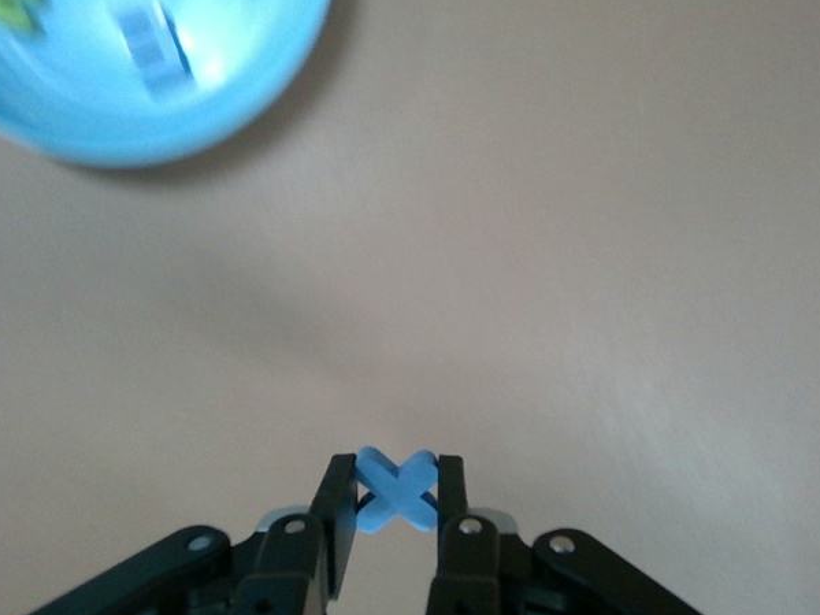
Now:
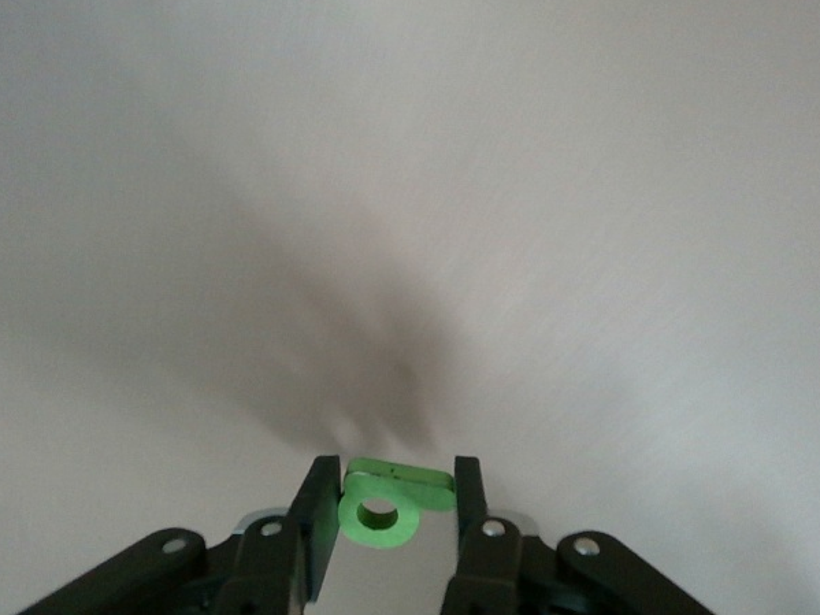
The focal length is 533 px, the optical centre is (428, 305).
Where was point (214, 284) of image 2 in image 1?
out of view
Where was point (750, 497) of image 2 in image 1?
out of view
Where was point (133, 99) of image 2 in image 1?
out of view
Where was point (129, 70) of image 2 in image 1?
out of view
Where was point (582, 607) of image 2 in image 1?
on the gripper
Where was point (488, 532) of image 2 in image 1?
on the gripper
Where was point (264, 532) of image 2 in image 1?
on the gripper
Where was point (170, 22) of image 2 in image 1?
out of view
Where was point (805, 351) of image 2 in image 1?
out of view
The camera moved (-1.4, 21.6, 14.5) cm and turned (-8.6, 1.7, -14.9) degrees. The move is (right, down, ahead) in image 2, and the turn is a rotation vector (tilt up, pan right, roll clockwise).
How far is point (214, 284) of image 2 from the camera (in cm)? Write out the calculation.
In image 1: out of view, so can't triangulate
Depth ~ 16.8 cm
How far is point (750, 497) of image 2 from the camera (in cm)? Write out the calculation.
In image 1: out of view, so can't triangulate
Depth ~ 19.2 cm
